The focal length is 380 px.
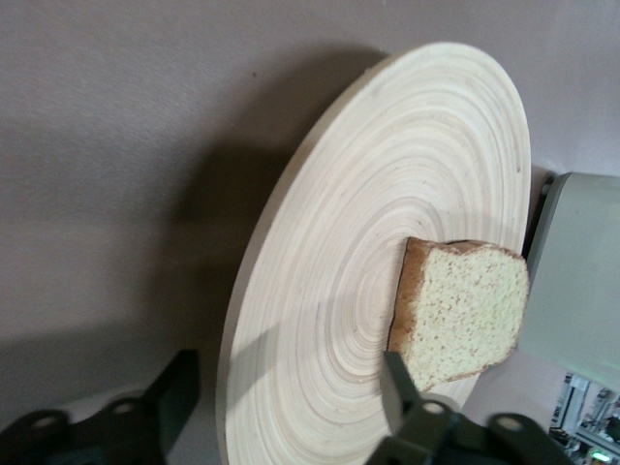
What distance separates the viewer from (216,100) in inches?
6.00

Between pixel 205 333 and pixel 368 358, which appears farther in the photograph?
pixel 368 358

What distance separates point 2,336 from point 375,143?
16.5 centimetres

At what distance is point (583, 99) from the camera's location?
1.682 ft

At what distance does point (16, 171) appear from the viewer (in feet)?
0.37

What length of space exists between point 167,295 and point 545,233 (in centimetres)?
47.5

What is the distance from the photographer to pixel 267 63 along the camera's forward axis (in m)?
0.17

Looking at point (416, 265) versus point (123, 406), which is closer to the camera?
point (123, 406)

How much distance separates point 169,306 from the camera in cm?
16.0

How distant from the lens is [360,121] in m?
0.16

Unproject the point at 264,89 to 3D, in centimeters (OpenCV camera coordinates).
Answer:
(-2.2, -6.6, 16.7)

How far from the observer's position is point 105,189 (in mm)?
132

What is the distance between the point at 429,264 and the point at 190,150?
0.540 feet

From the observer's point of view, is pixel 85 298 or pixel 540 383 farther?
pixel 540 383

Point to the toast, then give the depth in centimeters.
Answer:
[466, 316], 28.2 centimeters

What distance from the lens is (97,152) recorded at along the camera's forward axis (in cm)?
12.8

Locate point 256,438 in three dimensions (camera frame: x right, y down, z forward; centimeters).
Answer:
(-2.5, 9.0, 16.7)

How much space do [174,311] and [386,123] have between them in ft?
0.43
